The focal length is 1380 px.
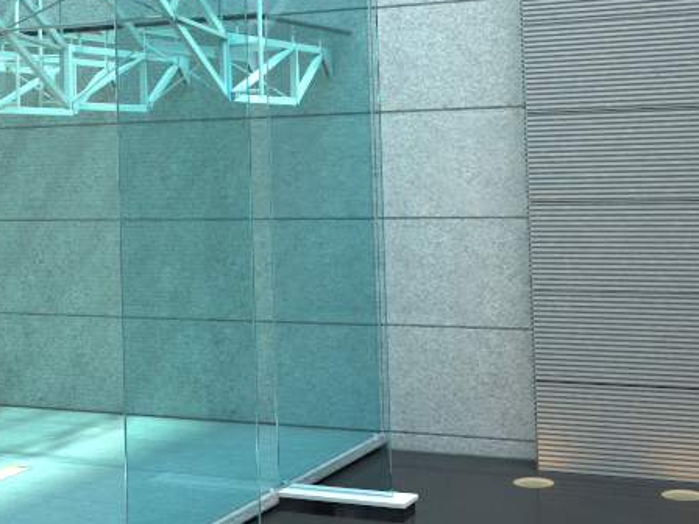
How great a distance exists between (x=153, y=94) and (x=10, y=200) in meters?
0.56

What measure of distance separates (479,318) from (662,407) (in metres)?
0.73

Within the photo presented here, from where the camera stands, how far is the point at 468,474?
495cm

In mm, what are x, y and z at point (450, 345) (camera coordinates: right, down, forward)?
(368, 303, 5271)

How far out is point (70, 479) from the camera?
3381 mm

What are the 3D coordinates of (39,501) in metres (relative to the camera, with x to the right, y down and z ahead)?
(-0.72, 0.56, 3.26)

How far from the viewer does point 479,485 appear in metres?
4.79

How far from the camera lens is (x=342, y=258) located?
437 cm

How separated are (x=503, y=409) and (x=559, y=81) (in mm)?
1222

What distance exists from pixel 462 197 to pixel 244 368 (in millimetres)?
1927

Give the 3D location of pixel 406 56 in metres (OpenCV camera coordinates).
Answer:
(0.22, -0.78, 5.24)

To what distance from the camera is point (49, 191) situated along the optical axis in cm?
327

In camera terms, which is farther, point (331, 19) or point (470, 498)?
point (470, 498)

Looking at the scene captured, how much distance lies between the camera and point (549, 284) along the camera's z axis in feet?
16.2

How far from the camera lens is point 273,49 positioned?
4.40m

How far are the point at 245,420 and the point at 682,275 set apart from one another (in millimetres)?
1903

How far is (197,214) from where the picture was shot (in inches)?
137

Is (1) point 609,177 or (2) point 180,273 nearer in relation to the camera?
(2) point 180,273

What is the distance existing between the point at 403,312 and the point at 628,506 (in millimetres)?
1181

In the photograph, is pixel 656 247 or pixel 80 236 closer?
pixel 80 236

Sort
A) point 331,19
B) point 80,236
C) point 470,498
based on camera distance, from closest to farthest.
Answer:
point 80,236 → point 331,19 → point 470,498

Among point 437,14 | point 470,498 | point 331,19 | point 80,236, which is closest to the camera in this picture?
point 80,236

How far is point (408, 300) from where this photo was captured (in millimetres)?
5318
